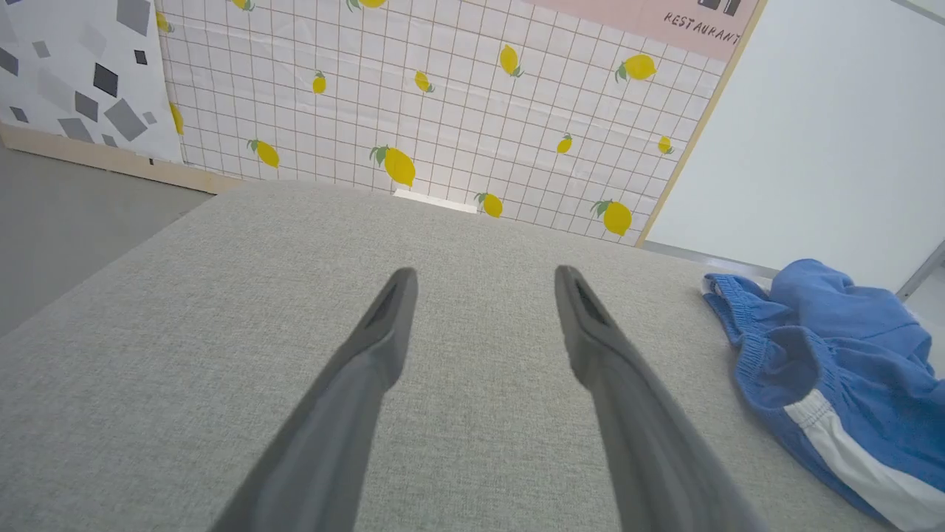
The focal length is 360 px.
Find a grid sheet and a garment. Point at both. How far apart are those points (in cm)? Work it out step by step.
Grid sheet: at (313, 82), depth ≈ 82.0 cm
Garment: at (842, 386), depth ≈ 22.5 cm
Offset in the image plane ≈ 76.6 cm
Depth offset = 82.0 - 22.5 = 59.5 cm
Distance = √(offset in the image plane² + depth offset²) = √(76.6² + 59.5²) = 97.0 cm
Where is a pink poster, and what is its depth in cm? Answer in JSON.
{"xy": [697, 24], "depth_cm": 72.8}
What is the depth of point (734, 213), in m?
1.13
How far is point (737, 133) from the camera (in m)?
1.01
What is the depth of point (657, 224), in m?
1.16
